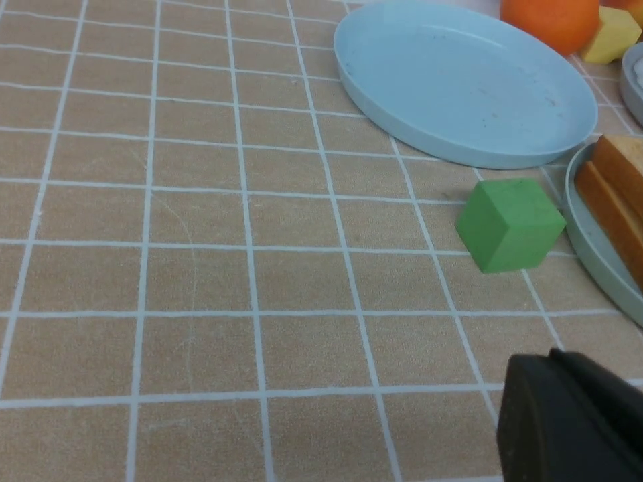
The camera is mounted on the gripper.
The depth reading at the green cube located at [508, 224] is 11 inches.
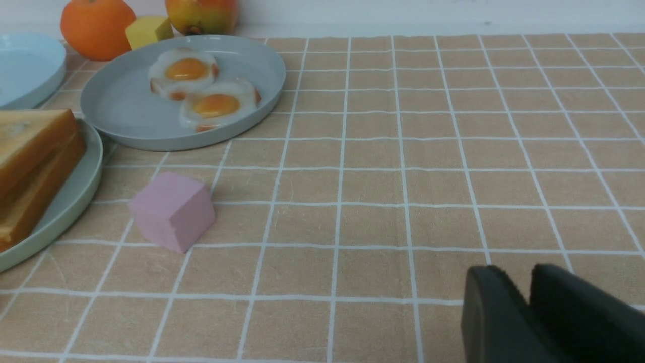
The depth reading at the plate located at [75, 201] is 12 inches.
